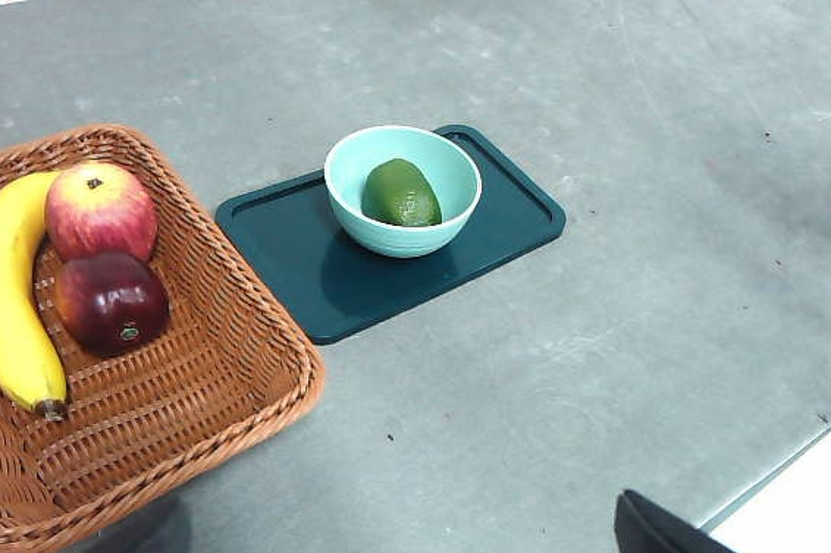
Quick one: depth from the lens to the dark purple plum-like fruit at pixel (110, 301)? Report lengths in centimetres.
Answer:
Approx. 40.0cm
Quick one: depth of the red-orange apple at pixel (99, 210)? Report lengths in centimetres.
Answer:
Approx. 42.2cm
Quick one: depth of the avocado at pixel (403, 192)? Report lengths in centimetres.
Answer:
Approx. 50.0cm
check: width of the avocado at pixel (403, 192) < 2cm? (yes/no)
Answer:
No
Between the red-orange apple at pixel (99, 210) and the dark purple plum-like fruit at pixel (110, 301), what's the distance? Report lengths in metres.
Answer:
Approx. 0.065m
